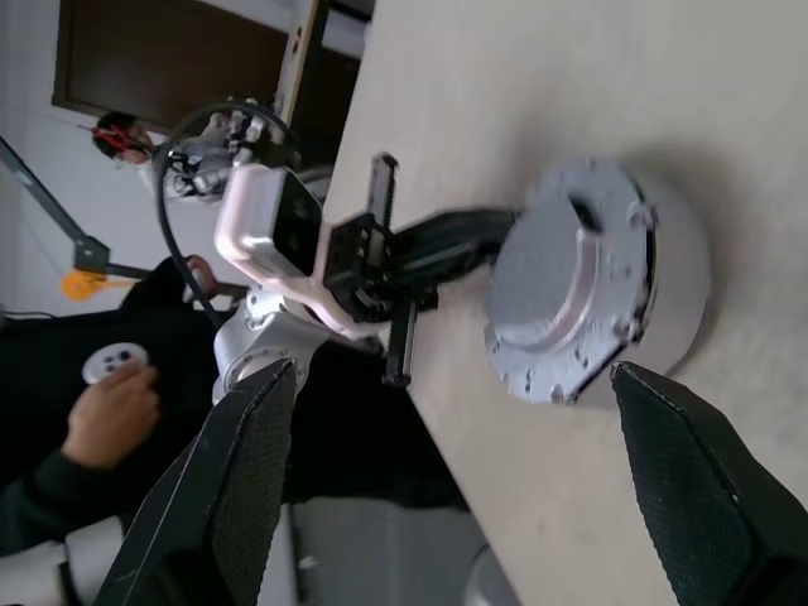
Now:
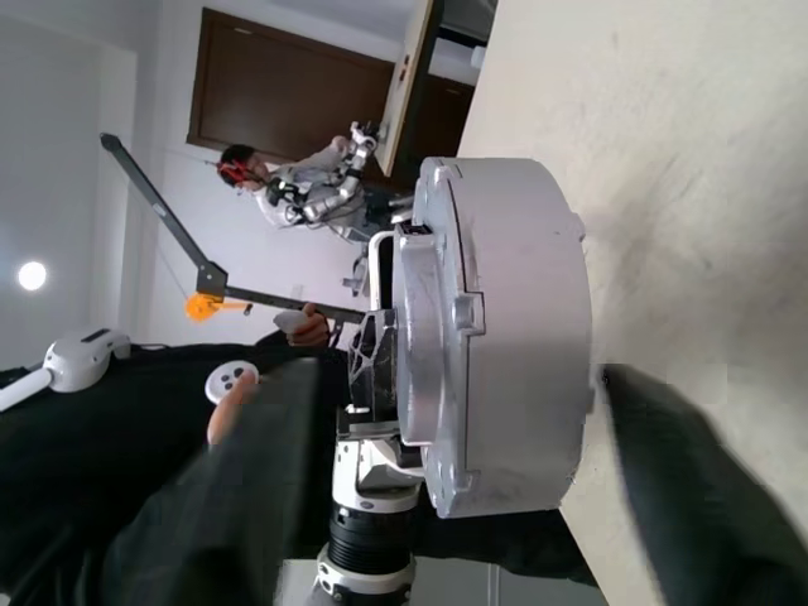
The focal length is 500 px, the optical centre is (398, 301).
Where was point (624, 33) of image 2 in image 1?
[458, 30]
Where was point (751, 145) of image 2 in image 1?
[523, 120]
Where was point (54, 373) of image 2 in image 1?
out of view
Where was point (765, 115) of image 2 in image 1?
[530, 100]
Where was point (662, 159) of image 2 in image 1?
[477, 130]
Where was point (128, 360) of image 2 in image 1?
[5, 330]
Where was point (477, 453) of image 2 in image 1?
moved
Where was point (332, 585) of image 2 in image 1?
hidden
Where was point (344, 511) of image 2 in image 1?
hidden
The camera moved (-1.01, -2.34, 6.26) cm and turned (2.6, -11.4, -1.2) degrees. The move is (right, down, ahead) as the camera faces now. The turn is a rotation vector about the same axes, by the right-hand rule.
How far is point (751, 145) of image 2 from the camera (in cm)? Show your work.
Same point in image 1: (523, 120)
Lens distortion: small
Corrected for the turn = (523, 120) rotated by (-2.6, 11.4, 1.2) degrees = (637, 137)
Parallax in x = 637 - 751 = -114 px
Pixels from centre = 637 - 398 = 239 px
Depth = (focal length × move right - pixels from centre × move ahead) / parallax = (500 × (-1.01) - 239 × 6.26) / (-114) = (-505 - 1496.14) / (-114) = -2001.14 / (-114) = 17.6 cm
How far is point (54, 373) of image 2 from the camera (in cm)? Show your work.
Same point in image 1: out of view, so can't triangulate
Depth by eye ≈ 65.0 cm
